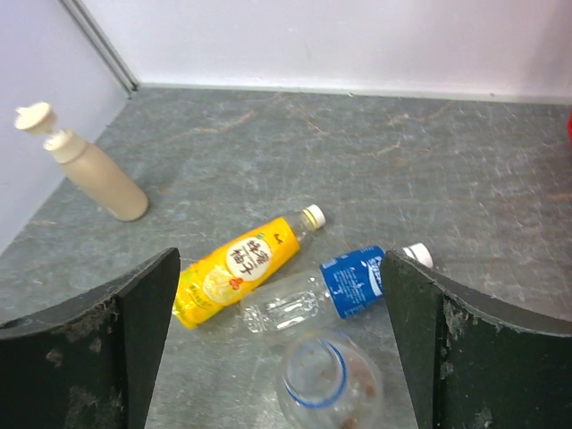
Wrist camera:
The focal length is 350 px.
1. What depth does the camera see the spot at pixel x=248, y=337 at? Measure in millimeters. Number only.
418
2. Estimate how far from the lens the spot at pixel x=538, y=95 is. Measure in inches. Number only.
20.1
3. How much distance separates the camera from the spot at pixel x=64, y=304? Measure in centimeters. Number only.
9.1
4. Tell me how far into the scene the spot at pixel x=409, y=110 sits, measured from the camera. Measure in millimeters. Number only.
554
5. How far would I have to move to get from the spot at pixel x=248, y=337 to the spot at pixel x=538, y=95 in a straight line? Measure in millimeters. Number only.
537
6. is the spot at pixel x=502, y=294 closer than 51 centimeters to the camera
yes
